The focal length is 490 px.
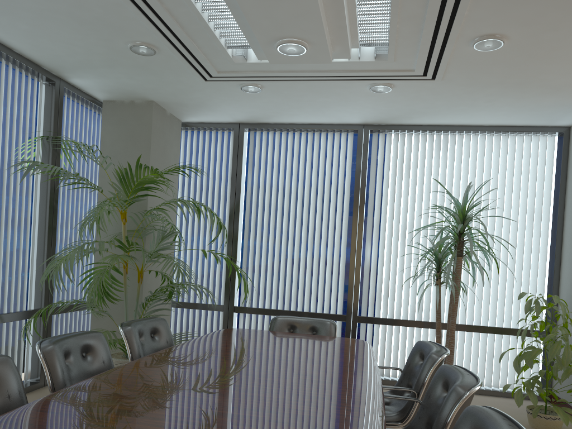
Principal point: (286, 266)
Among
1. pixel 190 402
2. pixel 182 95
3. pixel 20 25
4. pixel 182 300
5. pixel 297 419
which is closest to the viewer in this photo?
pixel 297 419

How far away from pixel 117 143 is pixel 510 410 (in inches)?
199

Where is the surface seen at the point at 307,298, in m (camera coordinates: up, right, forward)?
(-0.38, 0.26, 6.03)

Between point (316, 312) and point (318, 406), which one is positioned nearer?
point (318, 406)

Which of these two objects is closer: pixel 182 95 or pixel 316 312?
pixel 182 95

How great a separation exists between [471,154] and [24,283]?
4.95 m

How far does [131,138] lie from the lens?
541cm

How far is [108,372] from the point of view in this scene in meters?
2.63

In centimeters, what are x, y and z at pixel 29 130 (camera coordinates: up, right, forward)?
(129, -242, 466)

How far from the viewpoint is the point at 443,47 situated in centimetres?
363

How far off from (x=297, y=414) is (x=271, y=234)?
4139mm

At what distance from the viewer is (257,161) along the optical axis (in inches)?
241

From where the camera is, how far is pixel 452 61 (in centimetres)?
387

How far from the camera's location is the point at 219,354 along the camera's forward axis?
3.28m

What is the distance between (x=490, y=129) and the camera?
5541 millimetres

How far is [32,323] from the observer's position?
4815 millimetres

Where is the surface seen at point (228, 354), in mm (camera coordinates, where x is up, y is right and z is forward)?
(-586, -387, 3299)

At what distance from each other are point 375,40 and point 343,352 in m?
2.32

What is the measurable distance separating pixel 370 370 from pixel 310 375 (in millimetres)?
461

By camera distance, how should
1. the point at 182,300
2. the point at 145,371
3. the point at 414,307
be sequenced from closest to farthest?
the point at 145,371 < the point at 414,307 < the point at 182,300

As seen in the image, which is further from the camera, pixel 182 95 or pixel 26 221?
pixel 182 95

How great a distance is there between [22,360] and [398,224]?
167 inches

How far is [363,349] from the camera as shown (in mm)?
3781
